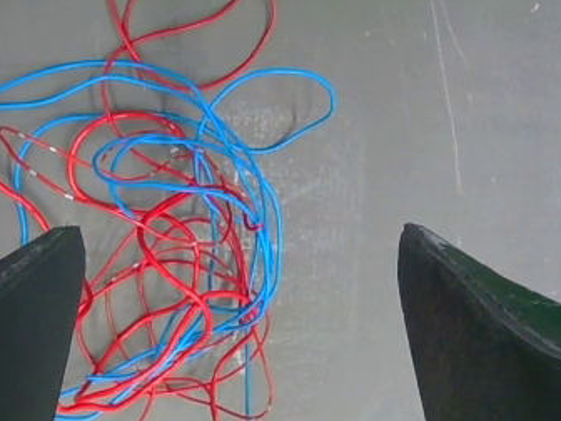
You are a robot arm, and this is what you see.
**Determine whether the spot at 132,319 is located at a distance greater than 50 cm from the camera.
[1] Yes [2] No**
[2] No

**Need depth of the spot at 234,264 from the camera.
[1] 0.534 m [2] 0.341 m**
[2] 0.341 m

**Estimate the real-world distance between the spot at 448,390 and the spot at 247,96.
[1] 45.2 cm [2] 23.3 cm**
[2] 23.3 cm

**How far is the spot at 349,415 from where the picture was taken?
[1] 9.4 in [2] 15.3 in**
[2] 15.3 in

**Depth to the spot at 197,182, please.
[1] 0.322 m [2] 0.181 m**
[1] 0.322 m

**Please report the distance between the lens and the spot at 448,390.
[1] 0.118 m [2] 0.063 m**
[1] 0.118 m

